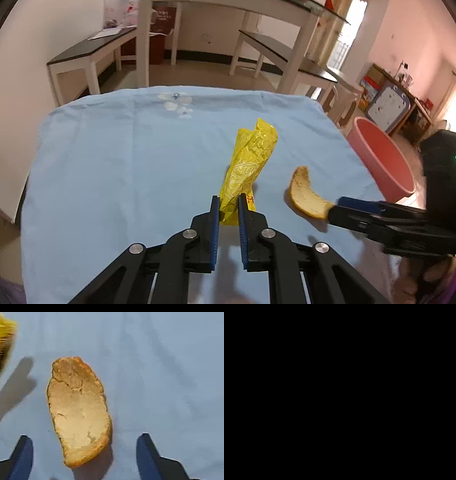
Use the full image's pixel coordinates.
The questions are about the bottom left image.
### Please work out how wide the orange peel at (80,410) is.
Close to 1.5 inches.

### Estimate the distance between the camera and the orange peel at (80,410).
Estimated at 6.0 inches.

